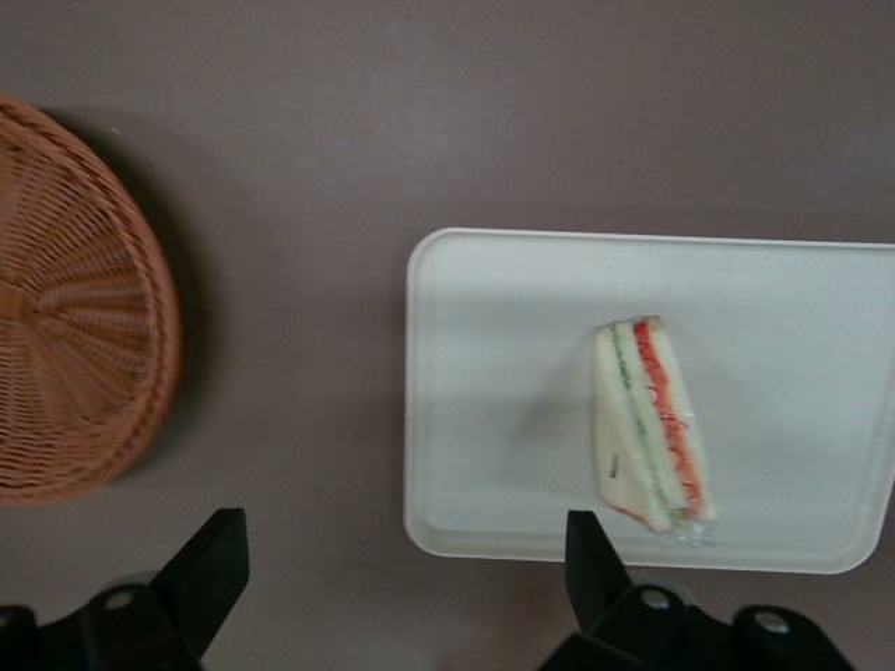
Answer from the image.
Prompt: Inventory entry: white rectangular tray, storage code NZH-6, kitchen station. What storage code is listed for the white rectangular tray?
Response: The code is NZH-6.

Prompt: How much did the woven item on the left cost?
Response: I can't tell its price from the photo.

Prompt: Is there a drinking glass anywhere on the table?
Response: No, I don't see a drinking glass on the table.

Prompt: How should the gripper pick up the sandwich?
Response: Grip it gently across its narrow sides so the soft bread and filling don't get squashed.

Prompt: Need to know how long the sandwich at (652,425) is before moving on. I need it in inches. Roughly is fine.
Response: ~6 inches

